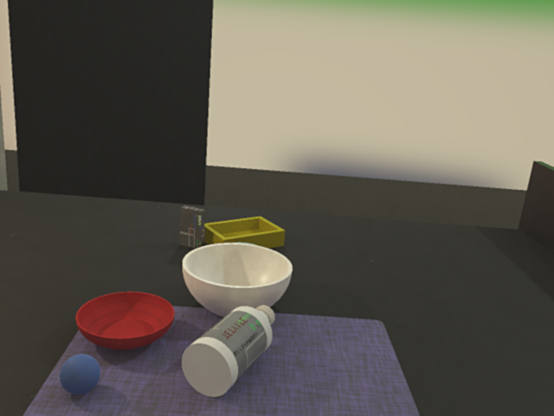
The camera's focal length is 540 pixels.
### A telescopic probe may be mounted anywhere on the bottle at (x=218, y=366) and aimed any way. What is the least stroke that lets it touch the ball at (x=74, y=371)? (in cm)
9

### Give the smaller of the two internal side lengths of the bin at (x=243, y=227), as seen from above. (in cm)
8

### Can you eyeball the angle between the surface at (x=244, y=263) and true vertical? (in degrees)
23

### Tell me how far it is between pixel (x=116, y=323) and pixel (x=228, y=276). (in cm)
20

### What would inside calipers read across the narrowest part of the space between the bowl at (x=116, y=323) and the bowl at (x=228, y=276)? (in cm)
4

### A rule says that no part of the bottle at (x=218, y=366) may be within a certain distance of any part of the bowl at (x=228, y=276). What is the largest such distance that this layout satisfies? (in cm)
1

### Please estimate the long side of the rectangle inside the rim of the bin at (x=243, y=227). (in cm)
12

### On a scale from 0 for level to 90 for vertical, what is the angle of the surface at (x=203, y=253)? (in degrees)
83

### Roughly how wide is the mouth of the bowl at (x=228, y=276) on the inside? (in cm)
15

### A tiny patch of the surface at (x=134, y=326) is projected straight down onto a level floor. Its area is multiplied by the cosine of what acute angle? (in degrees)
0

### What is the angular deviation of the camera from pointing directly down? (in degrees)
73

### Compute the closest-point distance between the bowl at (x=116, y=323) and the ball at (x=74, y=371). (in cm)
3

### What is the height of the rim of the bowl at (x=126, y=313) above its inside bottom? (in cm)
3

